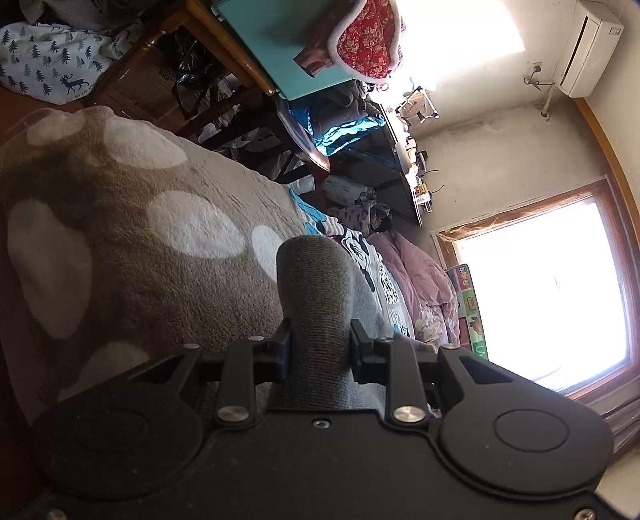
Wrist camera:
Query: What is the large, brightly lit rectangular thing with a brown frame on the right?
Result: A window
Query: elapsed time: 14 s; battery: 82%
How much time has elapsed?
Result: 14 s
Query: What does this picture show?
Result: A sideways view of a cluttered bedroom with a spotted brown blanket on a bed, a bright window, and a black gripper holding something grey and soft in the foreground.
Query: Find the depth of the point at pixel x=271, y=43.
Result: 0.60 m
